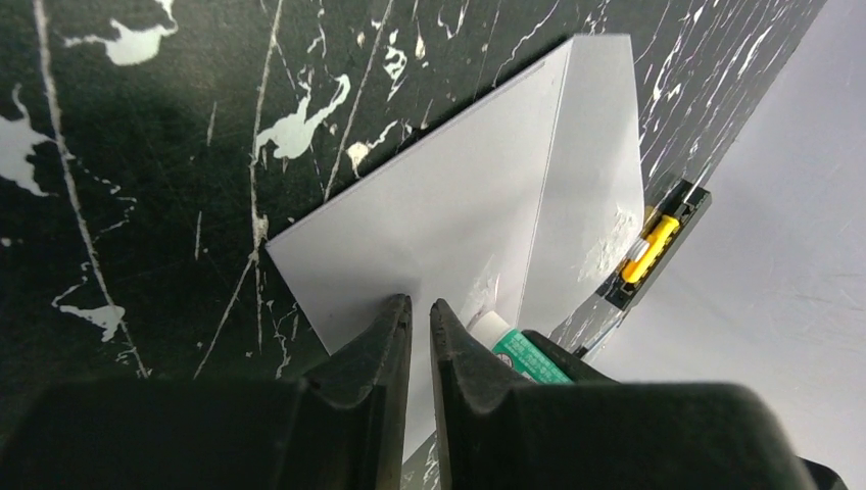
1. Which of the green label or the yellow marker is nearest the gripper's fingertips?
the green label
